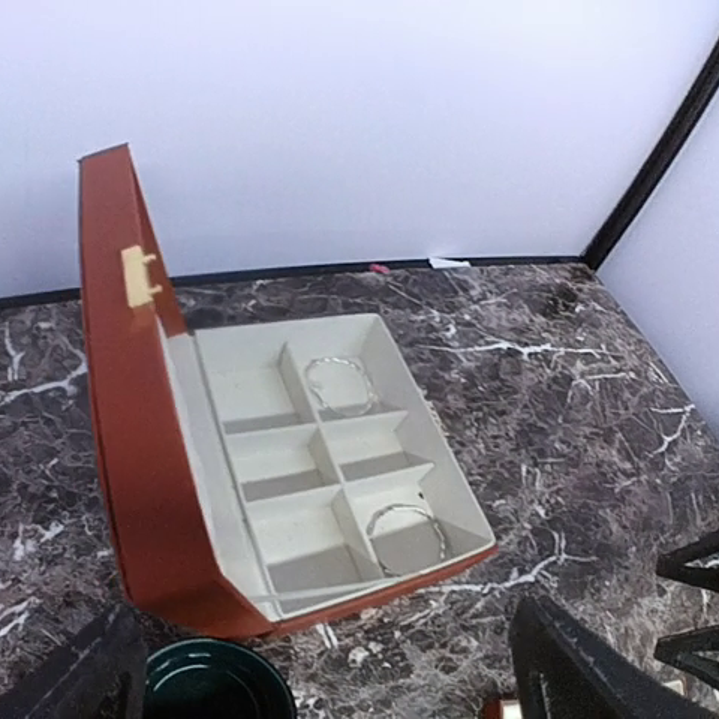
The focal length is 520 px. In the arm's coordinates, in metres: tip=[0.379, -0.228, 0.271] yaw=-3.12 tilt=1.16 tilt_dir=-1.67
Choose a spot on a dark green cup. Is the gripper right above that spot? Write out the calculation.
Dark green cup: at (199, 677)
Going straight down, the gripper lands at: (224, 699)
Offset right in the picture ≈ -0.018 m
Offset up in the picture ≈ 0.011 m
Picture right, in the arm's axes = (cos(yaw), sin(yaw)) = (cos(-3.12), sin(-3.12)) = (-1.000, -0.022)
Picture up, in the arm's axes = (-sin(yaw), cos(yaw)) = (0.022, -1.000)
Move = offset right × picture right + offset up × picture up = -0.018 × (-1.000, -0.022) + 0.011 × (0.022, -1.000) = (0.018, -0.011) m
New position = tip + move = (0.379, -0.228) + (0.018, -0.011) = (0.397, -0.239) m
Length of the move = √(0.018² + (-0.011)²) = 0.021 m
Lined up (within 0.02 m)? 0.021 ≥ 0.02, so no
